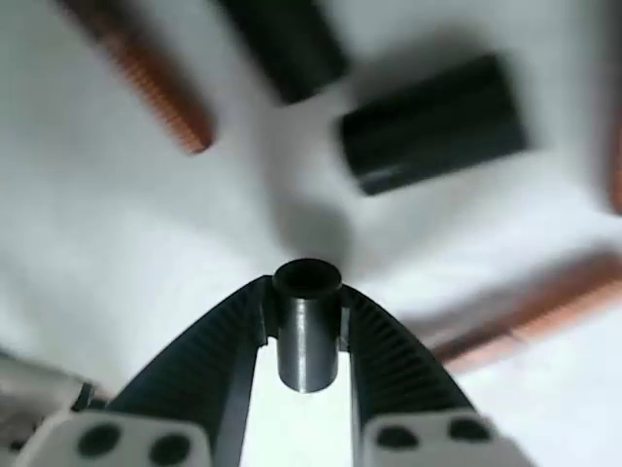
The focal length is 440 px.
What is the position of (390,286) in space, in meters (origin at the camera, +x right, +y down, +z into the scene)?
(0.020, 0.015, 0.123)

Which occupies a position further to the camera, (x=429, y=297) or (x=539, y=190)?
(x=429, y=297)

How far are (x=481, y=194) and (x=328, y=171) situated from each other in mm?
35

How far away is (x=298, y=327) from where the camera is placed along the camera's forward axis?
119 millimetres

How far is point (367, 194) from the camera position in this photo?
9.1cm

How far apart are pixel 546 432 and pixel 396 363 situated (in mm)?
83

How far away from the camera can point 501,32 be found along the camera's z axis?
7.8 cm

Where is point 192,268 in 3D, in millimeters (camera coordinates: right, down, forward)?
(-41, 11, 144)

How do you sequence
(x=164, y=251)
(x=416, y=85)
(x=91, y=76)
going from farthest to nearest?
(x=164, y=251)
(x=91, y=76)
(x=416, y=85)

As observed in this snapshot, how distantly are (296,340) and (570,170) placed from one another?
0.256ft

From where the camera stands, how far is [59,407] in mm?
218

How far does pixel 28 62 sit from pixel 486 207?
11.7cm

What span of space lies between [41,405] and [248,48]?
0.218m

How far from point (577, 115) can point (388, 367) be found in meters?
0.062

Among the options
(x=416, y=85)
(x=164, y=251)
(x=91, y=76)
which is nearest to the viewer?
(x=416, y=85)

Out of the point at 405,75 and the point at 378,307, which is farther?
the point at 378,307

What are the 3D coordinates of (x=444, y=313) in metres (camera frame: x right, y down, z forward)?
(0.035, 0.023, 0.124)

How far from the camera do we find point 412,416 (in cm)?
7.7

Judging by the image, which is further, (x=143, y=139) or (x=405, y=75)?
(x=143, y=139)

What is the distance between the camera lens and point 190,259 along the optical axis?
14.2cm

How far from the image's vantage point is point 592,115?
0.267 feet

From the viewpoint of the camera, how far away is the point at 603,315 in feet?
0.358

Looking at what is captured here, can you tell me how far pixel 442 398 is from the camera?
0.087 meters
